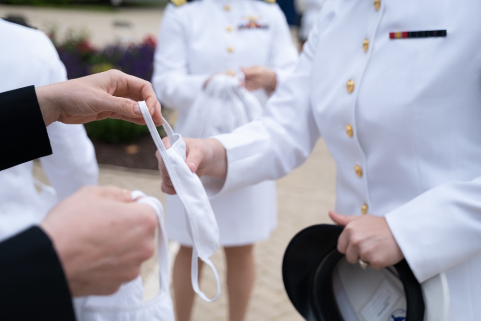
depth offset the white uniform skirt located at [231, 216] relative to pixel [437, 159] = 4 ft
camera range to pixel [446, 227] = 6 ft
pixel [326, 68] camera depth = 7 ft
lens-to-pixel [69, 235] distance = 5 ft
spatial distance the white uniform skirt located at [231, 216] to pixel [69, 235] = 5 ft
